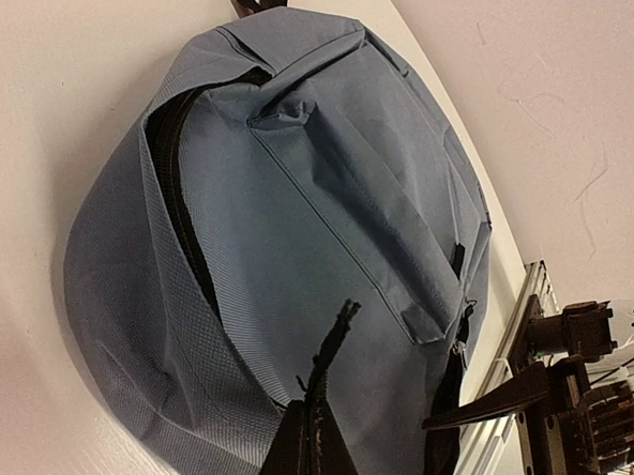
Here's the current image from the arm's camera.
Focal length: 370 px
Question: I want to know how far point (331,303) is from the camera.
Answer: roughly 24.3 cm

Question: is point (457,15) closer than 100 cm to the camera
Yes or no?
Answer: yes

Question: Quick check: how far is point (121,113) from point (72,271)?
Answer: roughly 11.0 cm

